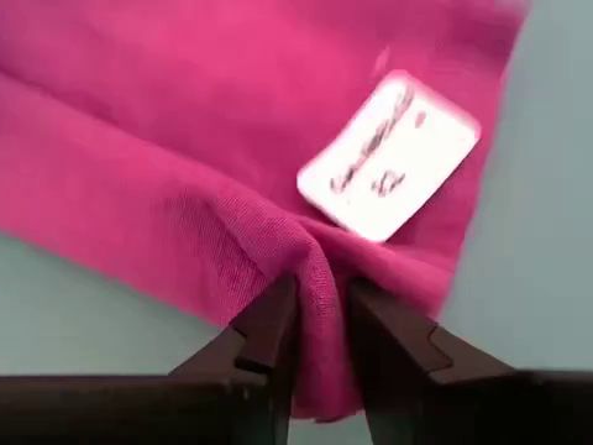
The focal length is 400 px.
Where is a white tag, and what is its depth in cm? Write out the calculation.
Pixel: (388, 157)
Edges: (349, 123), (432, 196)
Apparent size = √((432 - 349)² + (196 - 123)²) = 111 px
Physical size ≈ 4.2 cm
Distance = focal length × physical size / apparent size = 400 × 4.2 / 111 = 15.1 cm
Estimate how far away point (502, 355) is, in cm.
14.1
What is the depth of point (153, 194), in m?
0.15
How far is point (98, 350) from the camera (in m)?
0.16
